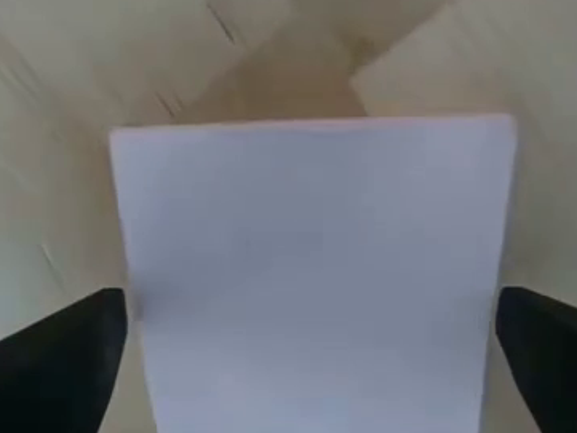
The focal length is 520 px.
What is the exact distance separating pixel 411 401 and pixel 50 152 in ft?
0.310

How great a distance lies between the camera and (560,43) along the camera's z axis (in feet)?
0.329

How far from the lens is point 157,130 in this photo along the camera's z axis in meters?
0.094

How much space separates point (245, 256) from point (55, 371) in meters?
0.040

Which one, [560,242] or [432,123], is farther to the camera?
[560,242]

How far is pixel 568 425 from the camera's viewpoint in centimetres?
8.7

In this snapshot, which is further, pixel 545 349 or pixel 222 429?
pixel 222 429

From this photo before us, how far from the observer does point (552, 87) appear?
0.103 metres

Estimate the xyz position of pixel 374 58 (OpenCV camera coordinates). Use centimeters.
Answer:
(1.7, -3.1, 10.2)

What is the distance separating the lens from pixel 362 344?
107mm

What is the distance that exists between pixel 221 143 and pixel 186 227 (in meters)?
0.018

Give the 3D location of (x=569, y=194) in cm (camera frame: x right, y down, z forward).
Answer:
(6.0, -0.5, 11.2)

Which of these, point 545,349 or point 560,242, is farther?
point 560,242

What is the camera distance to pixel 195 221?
9.9 cm

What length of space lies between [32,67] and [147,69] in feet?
0.078

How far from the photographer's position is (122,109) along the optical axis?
0.348ft

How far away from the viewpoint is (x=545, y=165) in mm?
110

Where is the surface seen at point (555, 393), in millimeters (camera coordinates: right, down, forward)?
(46, 31, 90)

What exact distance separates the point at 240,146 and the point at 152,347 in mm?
47

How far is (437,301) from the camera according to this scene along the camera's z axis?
104 millimetres

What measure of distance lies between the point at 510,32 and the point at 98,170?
88 mm
